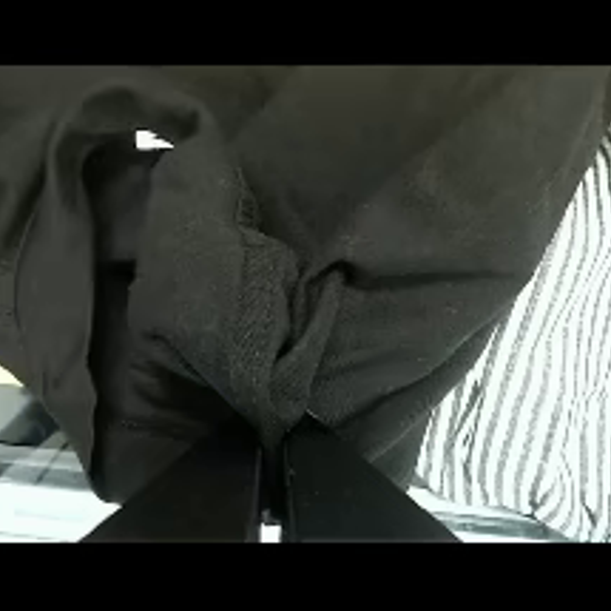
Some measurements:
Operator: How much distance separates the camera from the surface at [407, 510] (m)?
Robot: Approximately 0.154 meters
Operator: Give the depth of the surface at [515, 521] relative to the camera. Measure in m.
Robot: Approximately 0.361 meters
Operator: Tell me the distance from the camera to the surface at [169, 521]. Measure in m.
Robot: Approximately 0.144 meters
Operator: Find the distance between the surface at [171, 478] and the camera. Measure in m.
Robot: Approximately 0.164 meters
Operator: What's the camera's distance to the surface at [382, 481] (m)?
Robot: Approximately 0.170 meters
